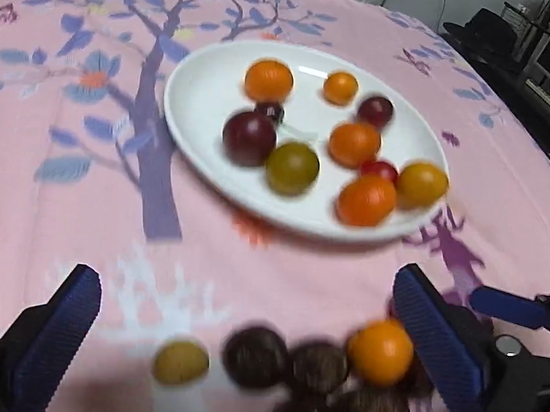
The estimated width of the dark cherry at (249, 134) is 0.038 meters.
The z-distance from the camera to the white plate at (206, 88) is 0.329 meters.
